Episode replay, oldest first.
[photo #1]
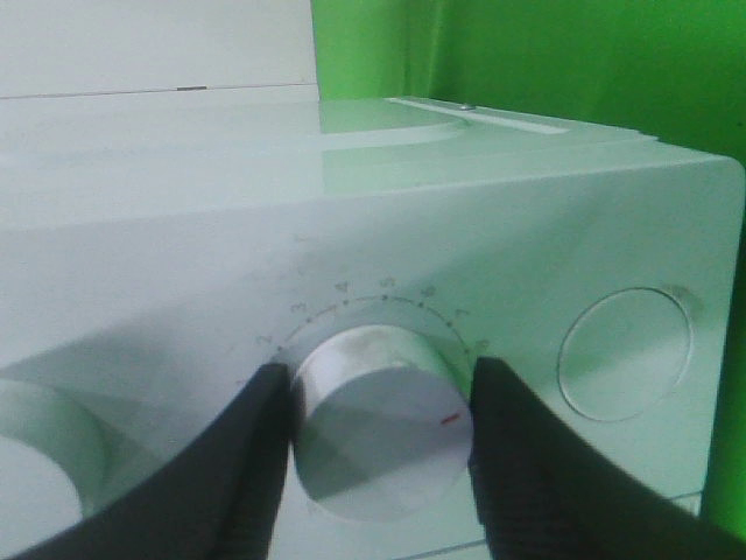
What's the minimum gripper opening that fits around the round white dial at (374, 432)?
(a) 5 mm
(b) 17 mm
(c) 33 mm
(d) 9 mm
(c) 33 mm
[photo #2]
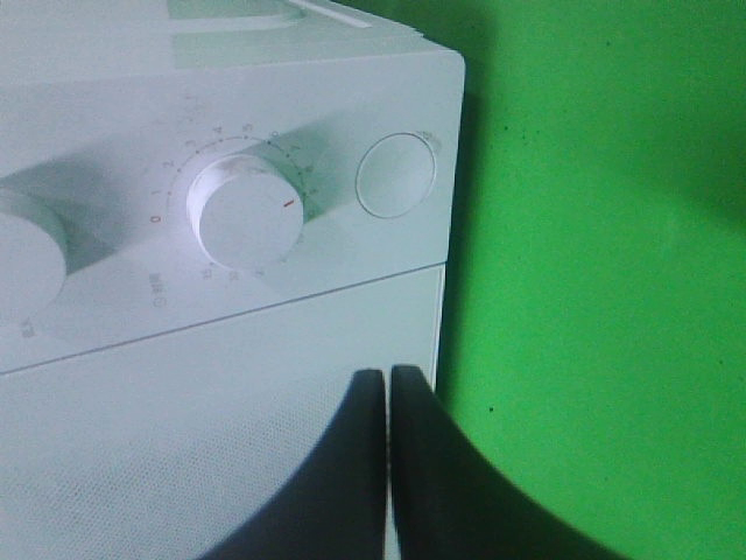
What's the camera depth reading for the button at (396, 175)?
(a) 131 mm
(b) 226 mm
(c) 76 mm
(b) 226 mm
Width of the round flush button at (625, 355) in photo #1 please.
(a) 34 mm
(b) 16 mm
(a) 34 mm
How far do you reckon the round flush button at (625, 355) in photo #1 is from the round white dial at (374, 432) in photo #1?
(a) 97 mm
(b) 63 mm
(b) 63 mm
